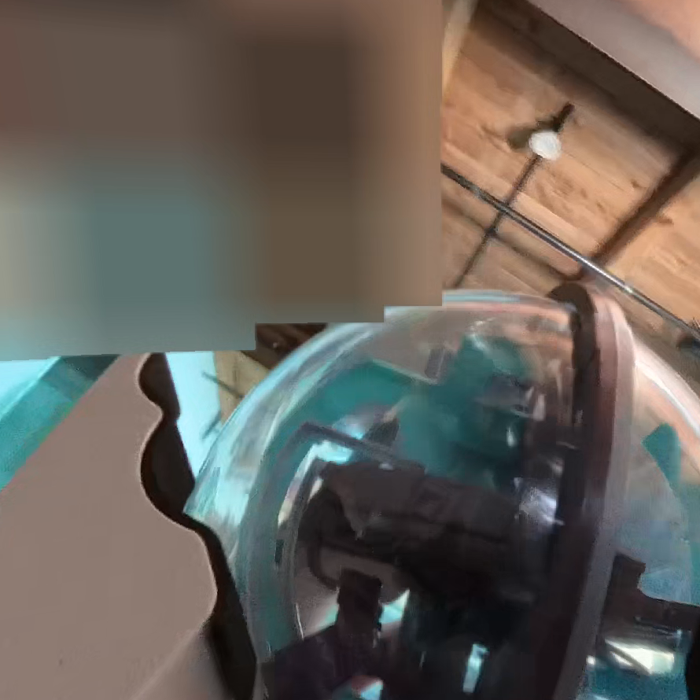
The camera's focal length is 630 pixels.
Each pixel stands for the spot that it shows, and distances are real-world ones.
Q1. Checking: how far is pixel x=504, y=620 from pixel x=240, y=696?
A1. 4 cm

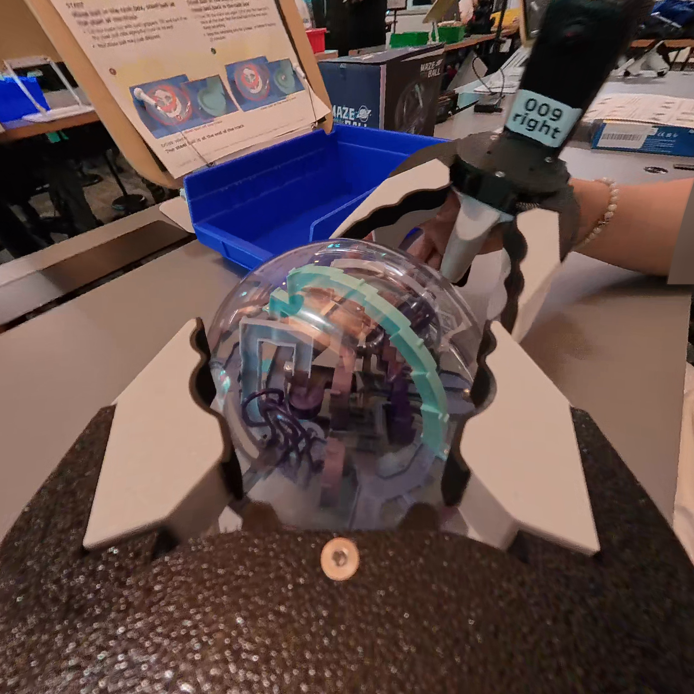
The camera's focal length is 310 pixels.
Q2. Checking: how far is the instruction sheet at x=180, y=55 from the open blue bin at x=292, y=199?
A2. 20 cm

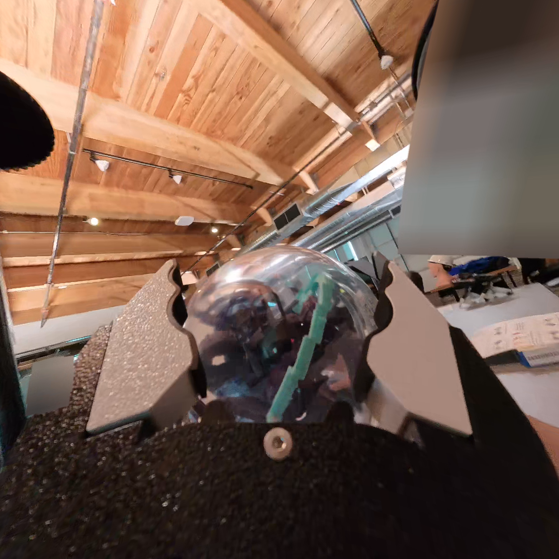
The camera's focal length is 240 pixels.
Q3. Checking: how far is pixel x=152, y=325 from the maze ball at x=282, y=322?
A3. 8 cm

